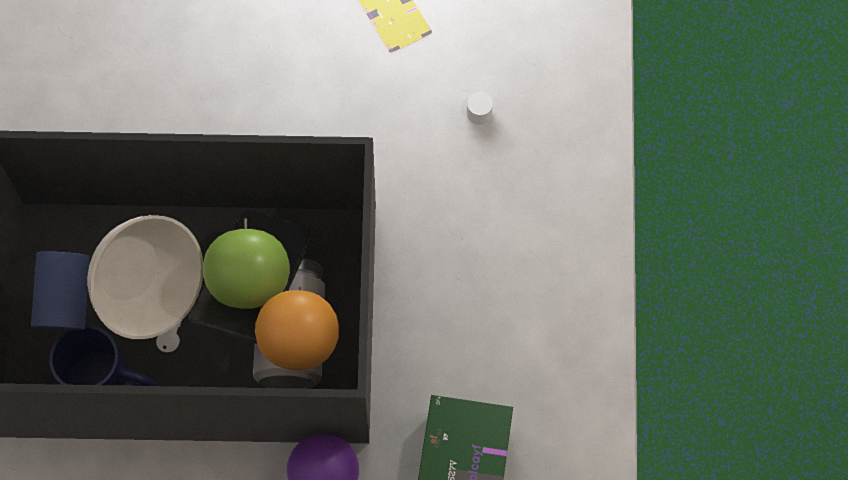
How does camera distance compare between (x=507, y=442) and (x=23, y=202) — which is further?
(x=23, y=202)

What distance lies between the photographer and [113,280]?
1560 millimetres

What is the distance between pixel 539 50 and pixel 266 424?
52.9 cm

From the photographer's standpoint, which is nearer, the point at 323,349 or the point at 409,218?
the point at 323,349

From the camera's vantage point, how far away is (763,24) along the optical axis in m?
2.79

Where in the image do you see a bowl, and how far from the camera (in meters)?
[145, 276], 1.581 meters

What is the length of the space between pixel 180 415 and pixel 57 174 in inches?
11.45

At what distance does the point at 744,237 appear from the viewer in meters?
2.65

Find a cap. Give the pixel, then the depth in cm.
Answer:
[479,108], 175.7 cm

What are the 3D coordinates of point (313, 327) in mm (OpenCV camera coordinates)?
(-101, 80, 1505)

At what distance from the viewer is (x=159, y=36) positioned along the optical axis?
181.0 cm

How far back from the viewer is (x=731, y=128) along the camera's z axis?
271.9cm

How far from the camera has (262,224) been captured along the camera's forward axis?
1659 millimetres

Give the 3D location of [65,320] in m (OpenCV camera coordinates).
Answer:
(-0.339, 0.076, 1.551)

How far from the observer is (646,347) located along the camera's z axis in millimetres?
2579

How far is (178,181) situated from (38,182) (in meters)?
0.14

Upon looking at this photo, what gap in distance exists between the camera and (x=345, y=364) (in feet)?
5.49

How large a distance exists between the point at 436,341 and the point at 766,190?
3.768 feet
